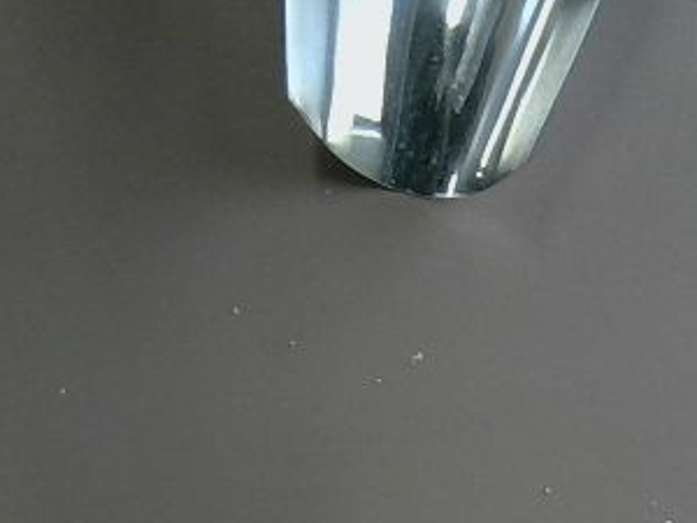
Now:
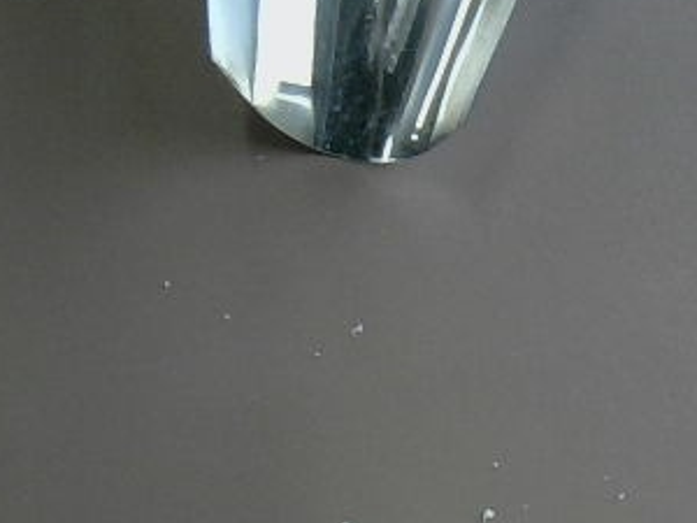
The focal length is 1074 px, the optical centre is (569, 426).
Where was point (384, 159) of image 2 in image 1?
[448, 194]
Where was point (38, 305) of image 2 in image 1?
[113, 328]
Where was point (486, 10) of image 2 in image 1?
[551, 54]
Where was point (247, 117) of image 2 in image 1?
[318, 154]
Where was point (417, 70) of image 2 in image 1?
[482, 110]
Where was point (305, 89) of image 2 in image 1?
[377, 124]
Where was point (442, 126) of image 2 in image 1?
[506, 164]
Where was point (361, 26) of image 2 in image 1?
[427, 68]
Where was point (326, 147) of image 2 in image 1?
[391, 183]
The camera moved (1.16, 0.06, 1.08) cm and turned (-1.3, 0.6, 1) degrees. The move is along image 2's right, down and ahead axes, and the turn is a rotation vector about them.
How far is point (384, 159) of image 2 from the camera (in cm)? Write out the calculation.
Match in image 1: (448, 194)
Lens distortion: small
Without the rotation = (448, 194) rotated by (1.3, -0.6, -1) degrees = (432, 170)
Parallax in x = 432 - 384 = 48 px
Pixels from centre = 432 - 569 = -137 px
Depth = (focal length × move right - pixels from centre × move ahead) / parallax = (1074 × 1.16 - (-137) × 1.08) / 48 = (1245.84 - (-147.96)) / 48 = 1393.8 / 48 = 29.0 cm
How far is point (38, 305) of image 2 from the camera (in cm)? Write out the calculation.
Match in image 1: (113, 328)
Lens distortion: small
Without the rotation = (113, 328) rotated by (1.3, -0.6, -1) degrees = (97, 311)
Parallax in x = 97 - 38 = 59 px
Pixels from centre = 97 - 569 = -472 px
Depth = (focal length × move right - pixels from centre × move ahead) / parallax = (1074 × 1.16 - (-472) × 1.08) / 59 = (1245.84 - (-509.76)) / 59 = 1755.6 / 59 = 29.8 cm
